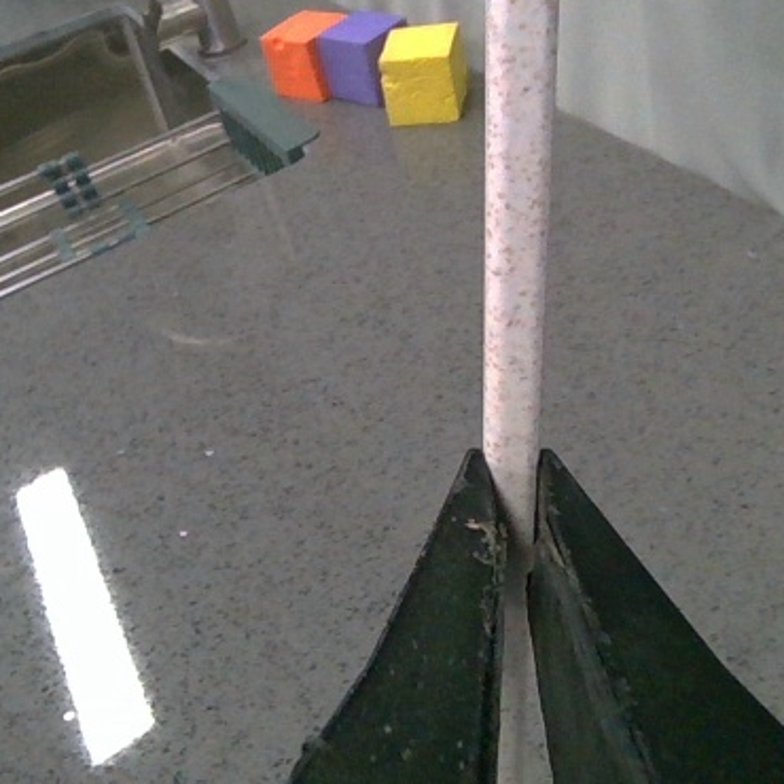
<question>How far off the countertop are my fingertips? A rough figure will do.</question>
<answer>approx. 25 centimeters</answer>
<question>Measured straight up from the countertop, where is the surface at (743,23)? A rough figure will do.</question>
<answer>approx. 11 centimeters</answer>
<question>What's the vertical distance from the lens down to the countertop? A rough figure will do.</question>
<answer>approx. 33 centimeters</answer>
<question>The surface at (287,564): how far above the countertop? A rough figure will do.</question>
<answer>approx. 0 centimeters</answer>
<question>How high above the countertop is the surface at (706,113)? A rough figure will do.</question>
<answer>approx. 5 centimeters</answer>
